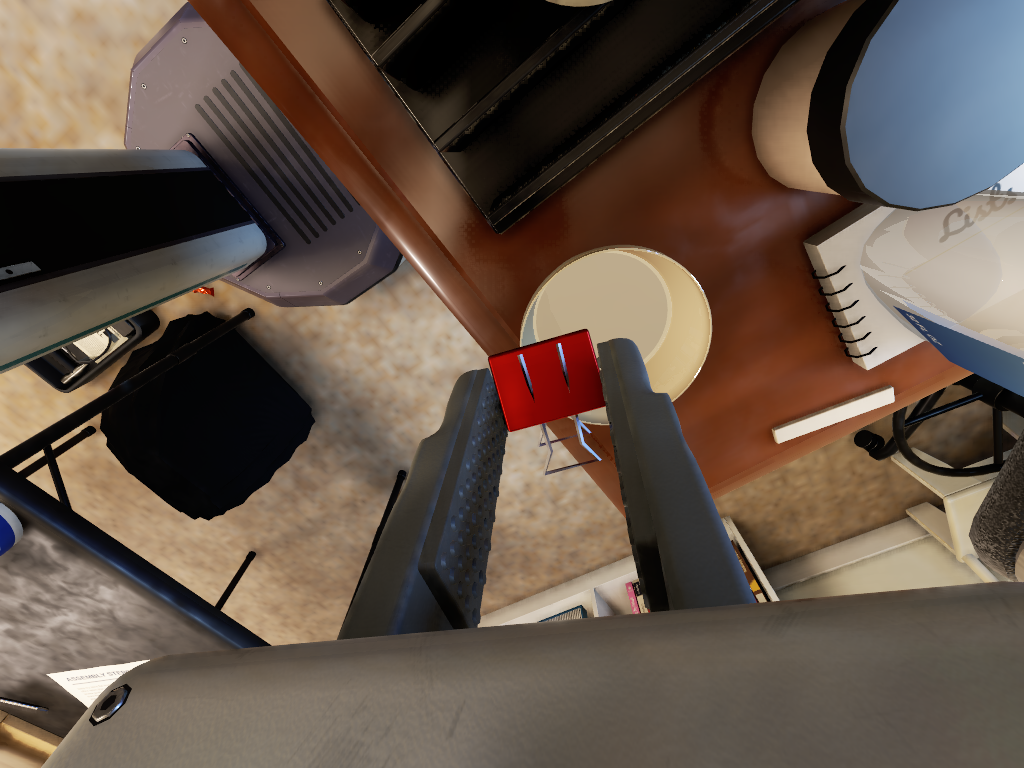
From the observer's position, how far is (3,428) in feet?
4.460

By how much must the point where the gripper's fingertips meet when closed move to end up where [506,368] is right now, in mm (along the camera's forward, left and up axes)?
(-12, 14, -1)

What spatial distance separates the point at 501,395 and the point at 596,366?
0.030 metres

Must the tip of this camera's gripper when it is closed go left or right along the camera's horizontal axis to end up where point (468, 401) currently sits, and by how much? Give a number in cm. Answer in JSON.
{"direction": "left", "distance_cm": 2.4}

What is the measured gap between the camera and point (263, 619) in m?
1.798

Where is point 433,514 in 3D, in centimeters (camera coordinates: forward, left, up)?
(8.4, 1.5, -2.5)

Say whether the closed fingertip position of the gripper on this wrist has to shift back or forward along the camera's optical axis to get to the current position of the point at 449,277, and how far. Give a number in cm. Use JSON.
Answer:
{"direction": "forward", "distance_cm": 9.3}

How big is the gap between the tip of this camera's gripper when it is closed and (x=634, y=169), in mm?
124

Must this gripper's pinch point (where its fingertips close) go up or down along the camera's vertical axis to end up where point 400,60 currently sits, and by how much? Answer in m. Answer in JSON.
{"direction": "up", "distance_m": 0.099}

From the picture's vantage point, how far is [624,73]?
0.607 feet

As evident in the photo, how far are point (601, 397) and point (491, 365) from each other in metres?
0.035

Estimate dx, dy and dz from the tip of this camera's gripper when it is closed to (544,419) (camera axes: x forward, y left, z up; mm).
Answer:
(-13, 3, -17)

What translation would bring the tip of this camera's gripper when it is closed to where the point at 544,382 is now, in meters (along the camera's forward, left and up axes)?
(-0.013, 0.003, -0.006)

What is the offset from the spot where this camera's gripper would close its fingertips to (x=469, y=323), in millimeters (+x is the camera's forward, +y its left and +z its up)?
(107, 37, 29)

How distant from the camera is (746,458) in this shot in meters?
0.290

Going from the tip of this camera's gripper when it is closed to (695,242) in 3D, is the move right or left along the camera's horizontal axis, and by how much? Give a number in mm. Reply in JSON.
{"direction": "right", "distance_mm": 82}

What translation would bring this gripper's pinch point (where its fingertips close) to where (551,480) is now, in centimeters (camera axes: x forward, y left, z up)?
(130.7, -11.8, -32.6)

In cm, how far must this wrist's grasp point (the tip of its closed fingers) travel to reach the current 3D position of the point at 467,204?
11.5

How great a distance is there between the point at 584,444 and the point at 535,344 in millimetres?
34

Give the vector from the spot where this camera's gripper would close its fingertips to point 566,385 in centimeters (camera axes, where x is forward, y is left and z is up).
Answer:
(-1.3, -0.4, -0.6)
